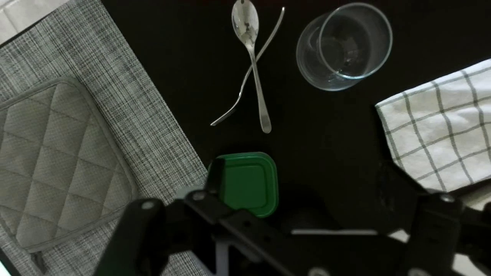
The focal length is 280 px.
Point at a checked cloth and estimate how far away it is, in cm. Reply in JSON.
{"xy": [435, 117], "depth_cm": 37.3}
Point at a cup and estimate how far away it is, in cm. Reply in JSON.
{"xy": [345, 40], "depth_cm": 35.4}
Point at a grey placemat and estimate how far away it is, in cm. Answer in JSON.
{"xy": [74, 46], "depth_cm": 37.6}
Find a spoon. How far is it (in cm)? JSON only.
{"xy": [244, 13], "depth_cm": 36.6}
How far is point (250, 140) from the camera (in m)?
0.397
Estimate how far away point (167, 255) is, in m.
0.113
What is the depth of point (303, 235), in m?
0.093
